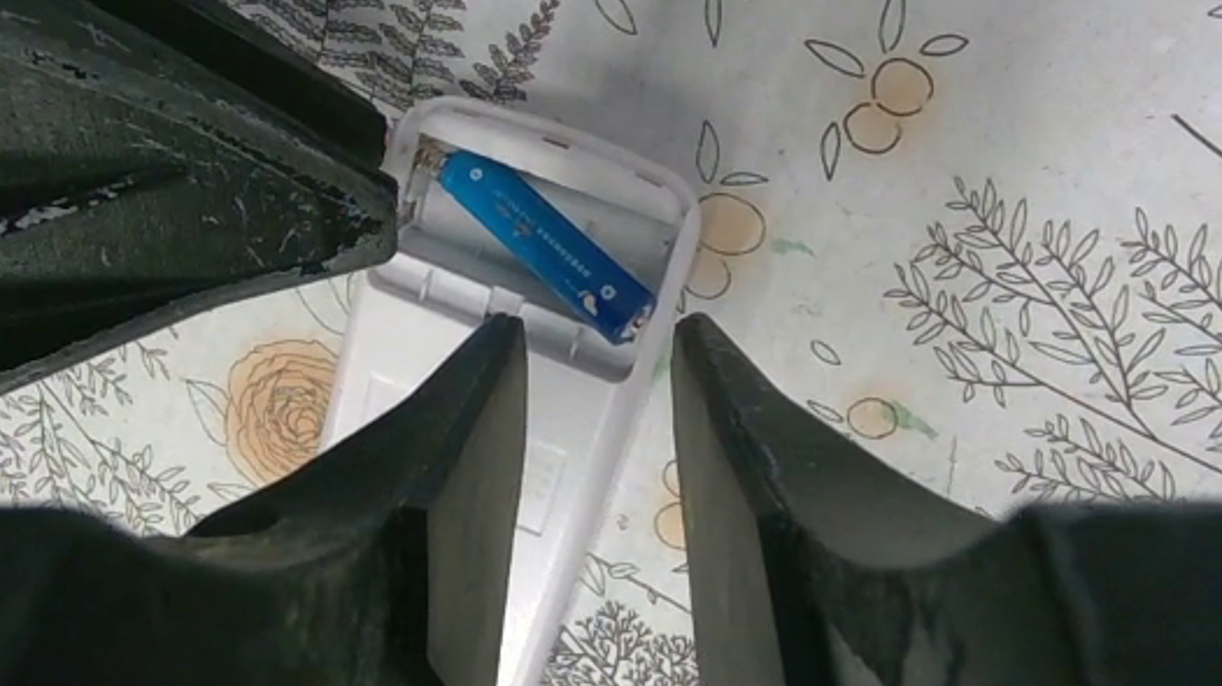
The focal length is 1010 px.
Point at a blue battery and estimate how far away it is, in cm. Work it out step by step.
Position in the image: (534, 231)
Edge pixels: (448, 154), (640, 326)
Size in pixels = √((640 - 448)² + (326 - 154)²) = 258 px
Actual size ≈ 4.2 cm
Depth = focal length × actual size / size in pixels = 1010 × 4.2 / 258 = 16.4 cm
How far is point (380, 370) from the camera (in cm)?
17.9
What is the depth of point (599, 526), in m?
0.193
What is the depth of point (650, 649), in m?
0.202
